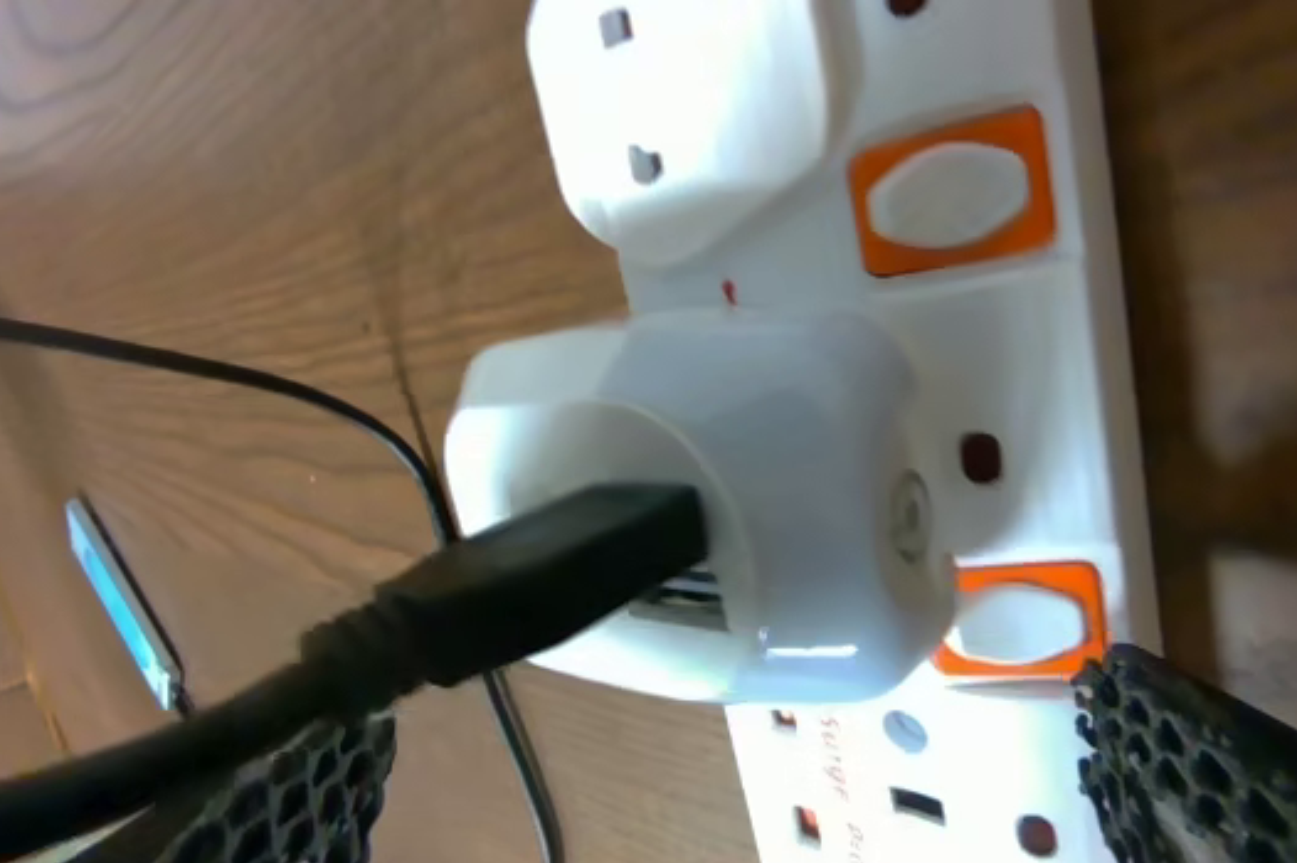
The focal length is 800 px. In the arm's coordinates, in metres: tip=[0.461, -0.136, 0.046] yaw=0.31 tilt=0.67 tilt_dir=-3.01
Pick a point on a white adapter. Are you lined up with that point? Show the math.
White adapter: at (748, 405)
Spot straight below the gripper: (710, 722)
Gap right in the image ≈ 0.005 m
Gap up in the image ≈ 0.041 m
Image right, in the arm's axes = (cos(yaw), sin(yaw)) = (cos(0.31), sin(0.31)) = (0.952, 0.305)
Image up, in the arm's axes = (-sin(yaw), cos(yaw)) = (-0.305, 0.952)
Move = gap right × image right + gap up × image up = 0.005 × (0.952, 0.305) + 0.041 × (-0.305, 0.952) = (-0.008, 0.041) m
Goal = tip + move = (0.461, -0.136) + (-0.008, 0.041) = (0.453, -0.095) m
Distance to move = √((-0.008)² + 0.041²) = 0.042 m
Lined up (within 0.02 m)? 0.042 ≥ 0.02, so no
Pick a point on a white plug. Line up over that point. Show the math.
White plug: at (684, 85)
Spot straight below the gripper: (710, 722)
Gap right in the image ≈ -0.024 m
Gap up in the image ≈ 0.074 m
Image right, in the arm's axes = (cos(yaw), sin(yaw)) = (cos(0.31), sin(0.31)) = (0.952, 0.305)
Image up, in the arm's axes = (-sin(yaw), cos(yaw)) = (-0.305, 0.952)
Move = gap right × image right + gap up × image up = -0.024 × (0.952, 0.305) + 0.074 × (-0.305, 0.952) = (-0.045, 0.063) m
Goal = tip + move = (0.461, -0.136) + (-0.045, 0.063) = (0.416, -0.073) m
Distance to move = √((-0.045)² + 0.063²) = 0.077 m
Lined up before moving (within 0.02 m)? 0.077 ≥ 0.02, so no
